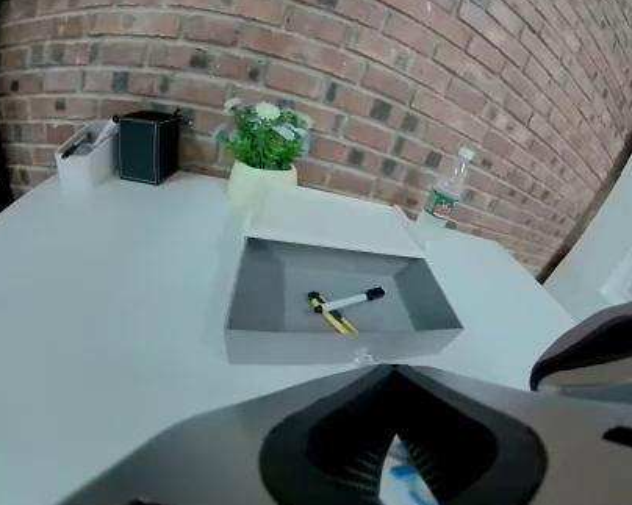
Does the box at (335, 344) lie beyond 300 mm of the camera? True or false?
False.
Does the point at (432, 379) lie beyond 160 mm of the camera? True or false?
False.
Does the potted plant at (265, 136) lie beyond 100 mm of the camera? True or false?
True.
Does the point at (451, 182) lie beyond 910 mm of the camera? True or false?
False.
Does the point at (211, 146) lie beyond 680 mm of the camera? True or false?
False.
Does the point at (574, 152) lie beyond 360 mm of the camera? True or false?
True.
